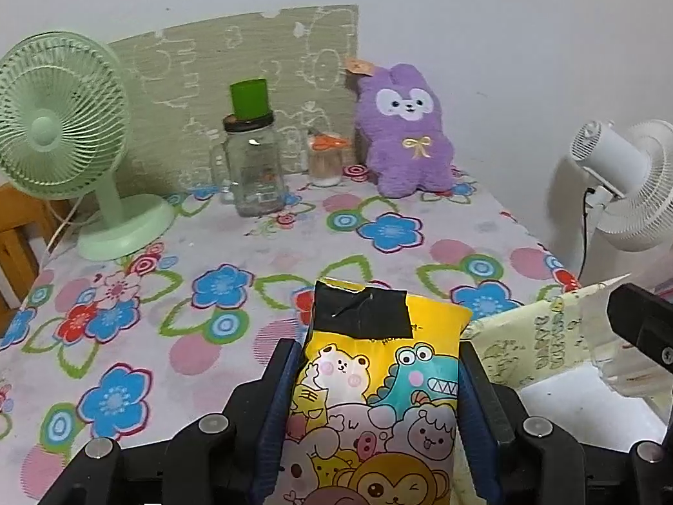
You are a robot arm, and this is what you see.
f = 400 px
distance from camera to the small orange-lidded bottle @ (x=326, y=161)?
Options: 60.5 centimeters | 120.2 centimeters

60.5 centimeters

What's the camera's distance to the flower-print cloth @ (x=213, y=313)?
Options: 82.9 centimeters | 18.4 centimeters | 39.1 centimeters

39.1 centimeters

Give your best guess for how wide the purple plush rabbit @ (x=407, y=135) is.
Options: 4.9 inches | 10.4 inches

4.9 inches

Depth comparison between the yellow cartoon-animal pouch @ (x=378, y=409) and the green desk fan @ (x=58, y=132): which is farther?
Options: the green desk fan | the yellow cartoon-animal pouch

the green desk fan

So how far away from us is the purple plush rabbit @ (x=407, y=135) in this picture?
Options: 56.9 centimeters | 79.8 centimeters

56.9 centimeters

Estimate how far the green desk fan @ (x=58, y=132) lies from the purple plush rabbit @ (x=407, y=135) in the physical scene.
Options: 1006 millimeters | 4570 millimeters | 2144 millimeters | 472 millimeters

472 millimeters

